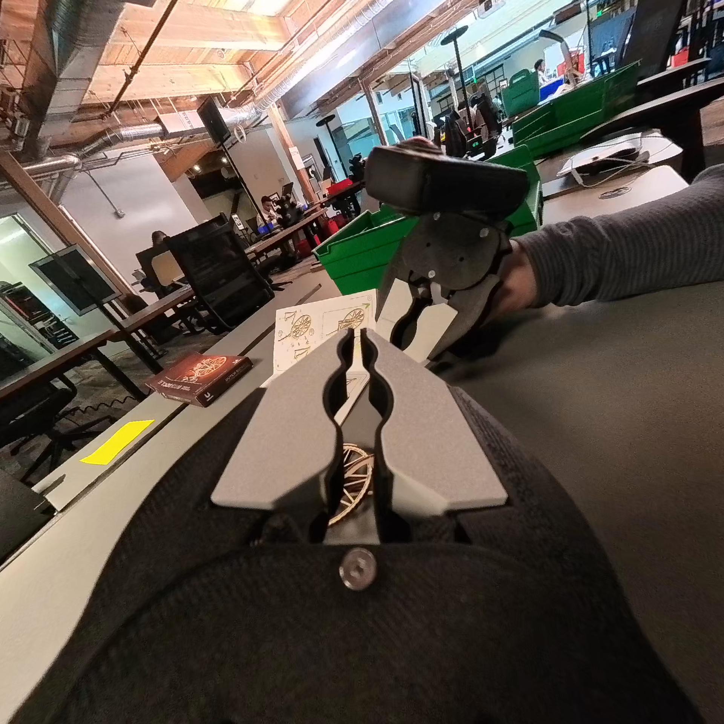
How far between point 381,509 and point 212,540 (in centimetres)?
14.4

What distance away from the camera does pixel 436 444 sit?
0.08 m

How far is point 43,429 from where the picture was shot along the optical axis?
2085 millimetres

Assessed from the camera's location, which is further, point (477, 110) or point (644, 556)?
point (477, 110)

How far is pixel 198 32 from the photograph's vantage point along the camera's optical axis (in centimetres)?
405.7

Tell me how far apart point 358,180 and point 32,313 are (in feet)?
18.30

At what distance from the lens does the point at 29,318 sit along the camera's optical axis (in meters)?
4.82

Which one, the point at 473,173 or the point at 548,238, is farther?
the point at 548,238

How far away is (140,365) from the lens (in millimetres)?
4134

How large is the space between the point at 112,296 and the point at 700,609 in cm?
228.2

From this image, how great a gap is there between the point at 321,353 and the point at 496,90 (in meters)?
6.97

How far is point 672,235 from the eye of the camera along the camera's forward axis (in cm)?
21.9

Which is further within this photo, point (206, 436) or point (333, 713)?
point (206, 436)

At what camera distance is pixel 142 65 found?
439.3cm

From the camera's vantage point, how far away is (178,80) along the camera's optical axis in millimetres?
4932

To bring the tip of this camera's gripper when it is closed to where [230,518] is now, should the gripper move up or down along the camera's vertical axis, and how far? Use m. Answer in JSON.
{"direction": "down", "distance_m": 0.047}

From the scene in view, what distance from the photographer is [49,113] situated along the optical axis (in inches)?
124.05

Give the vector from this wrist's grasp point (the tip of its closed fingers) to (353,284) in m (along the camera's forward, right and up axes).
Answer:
(0.322, -0.013, 0.106)

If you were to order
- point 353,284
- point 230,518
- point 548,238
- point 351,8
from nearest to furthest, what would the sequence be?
point 230,518
point 548,238
point 353,284
point 351,8

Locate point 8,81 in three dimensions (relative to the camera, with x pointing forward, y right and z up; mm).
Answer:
(3040, -3535, 2810)

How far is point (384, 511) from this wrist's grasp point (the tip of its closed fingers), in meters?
0.11

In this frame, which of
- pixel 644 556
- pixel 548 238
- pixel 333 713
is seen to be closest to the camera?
pixel 333 713

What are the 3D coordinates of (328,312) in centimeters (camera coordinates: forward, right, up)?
(35.9, -3.9, 5.9)

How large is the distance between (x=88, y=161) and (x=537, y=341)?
734.9 cm

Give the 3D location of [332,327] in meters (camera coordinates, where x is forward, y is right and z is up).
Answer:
(0.355, -0.035, 0.041)

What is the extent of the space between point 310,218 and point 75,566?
352.4 cm

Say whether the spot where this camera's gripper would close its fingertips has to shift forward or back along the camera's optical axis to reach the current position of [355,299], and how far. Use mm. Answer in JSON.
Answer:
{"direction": "forward", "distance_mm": 187}
